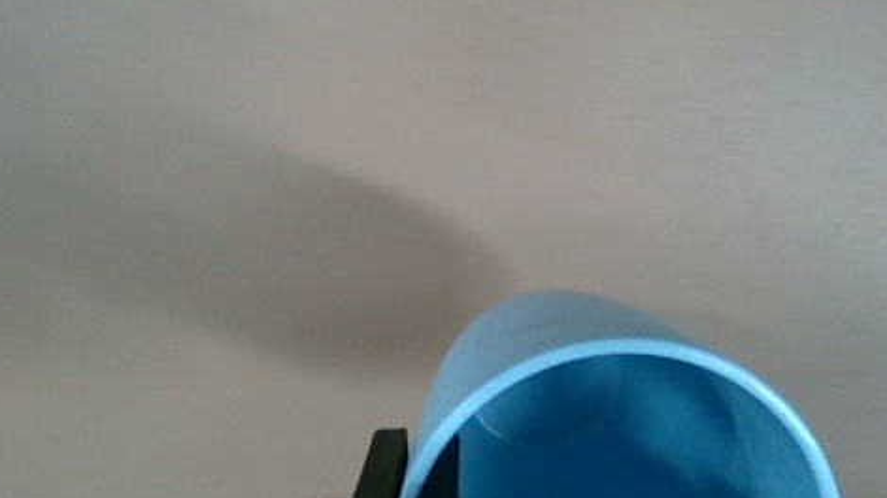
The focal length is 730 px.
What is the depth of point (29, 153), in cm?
26.4
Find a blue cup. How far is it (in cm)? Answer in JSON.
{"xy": [593, 417], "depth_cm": 22.2}
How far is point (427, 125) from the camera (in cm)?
26.3
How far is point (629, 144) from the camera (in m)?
0.265
